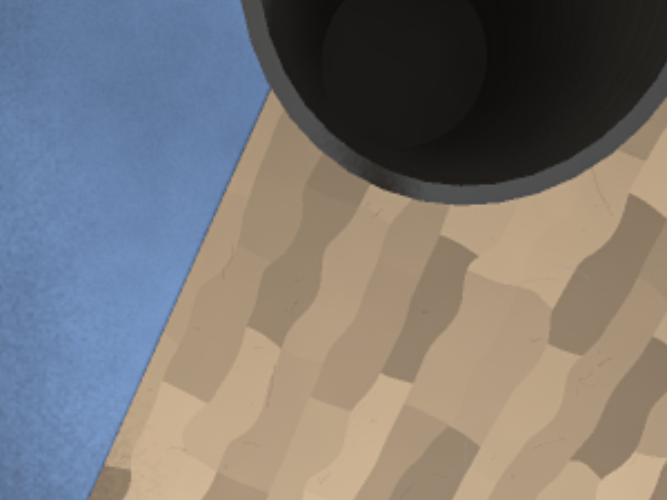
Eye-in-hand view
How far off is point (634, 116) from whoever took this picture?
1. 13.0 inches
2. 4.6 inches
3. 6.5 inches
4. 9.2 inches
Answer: 2
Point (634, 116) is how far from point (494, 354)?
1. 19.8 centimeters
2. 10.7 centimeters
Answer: 2
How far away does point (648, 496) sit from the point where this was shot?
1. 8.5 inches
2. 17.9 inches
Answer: 1
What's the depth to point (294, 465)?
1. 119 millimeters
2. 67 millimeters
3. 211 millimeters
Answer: 3
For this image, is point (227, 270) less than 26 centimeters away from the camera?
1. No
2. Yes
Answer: 2
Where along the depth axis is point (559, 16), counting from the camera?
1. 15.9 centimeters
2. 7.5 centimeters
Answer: 1
